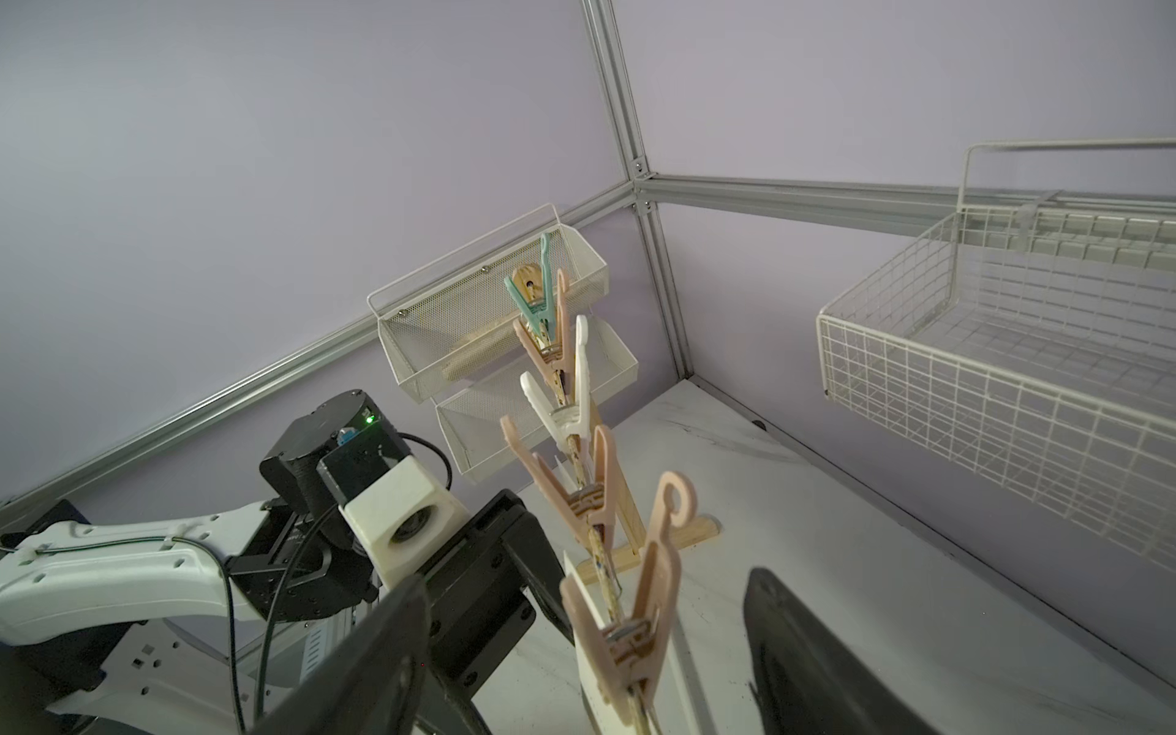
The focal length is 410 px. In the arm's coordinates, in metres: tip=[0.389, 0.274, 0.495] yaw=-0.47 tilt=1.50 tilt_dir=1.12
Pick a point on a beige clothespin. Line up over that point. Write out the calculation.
Beige clothespin: pixel (622, 649)
Going straight down, the gripper lands at: (635, 701)
Gap right in the picture ≈ -0.002 m
Gap up in the picture ≈ 0.010 m
Picture right, in the arm's axes = (cos(yaw), sin(yaw)) = (cos(-0.47), sin(-0.47)) = (0.892, -0.453)
Picture up, in the arm's axes = (-sin(yaw), cos(yaw)) = (0.453, 0.892)
Move = gap right × picture right + gap up × picture up = -0.002 × (0.892, -0.453) + 0.010 × (0.453, 0.892) = (0.003, 0.010) m
New position = tip + move = (0.389, 0.274) + (0.003, 0.010) = (0.392, 0.284) m
Distance to move = √(0.003² + 0.010²) = 0.010 m
Already lined up (within 0.02 m)? 0.010 < 0.02, so yes
